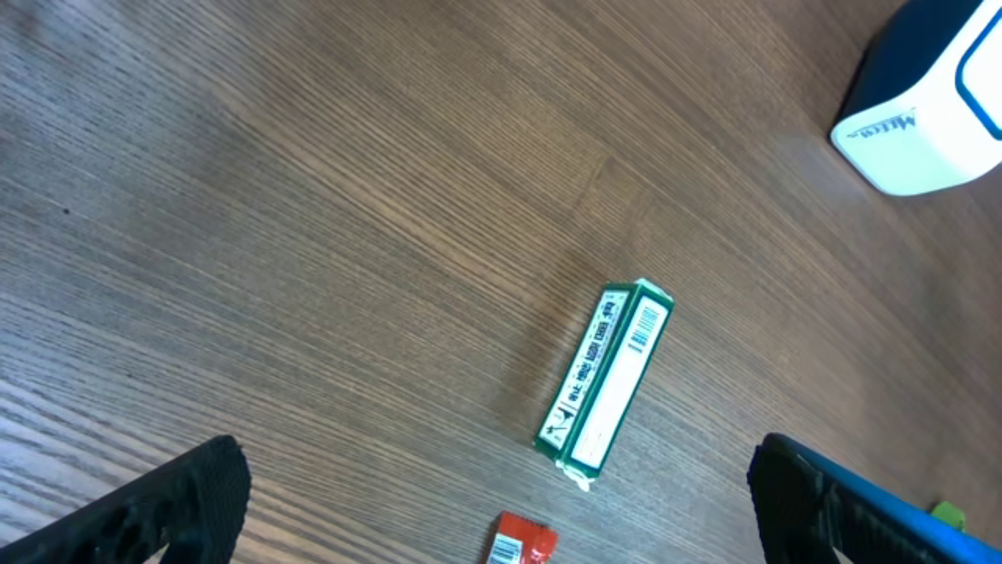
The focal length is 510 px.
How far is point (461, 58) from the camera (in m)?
0.245
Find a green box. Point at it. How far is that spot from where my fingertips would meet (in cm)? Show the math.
Where the fingertips would meet: at (497, 463), depth ≈ 9.5 cm
Green box: at (583, 422), depth ≈ 23.7 cm
Ahead = object depth - fingertip depth = 23.7 - 9.5 = 14.2 cm
Right of the fingertips ≈ 3.9 cm
Down from the fingertips ≈ 3.1 cm
Distance = √(ahead² + right² + down²) = √(14.2² + 3.9² + 3.1²) = 15.0 cm
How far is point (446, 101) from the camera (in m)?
0.243
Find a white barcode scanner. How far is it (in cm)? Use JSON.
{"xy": [916, 133], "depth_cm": 30.8}
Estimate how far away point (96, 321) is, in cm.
19.2
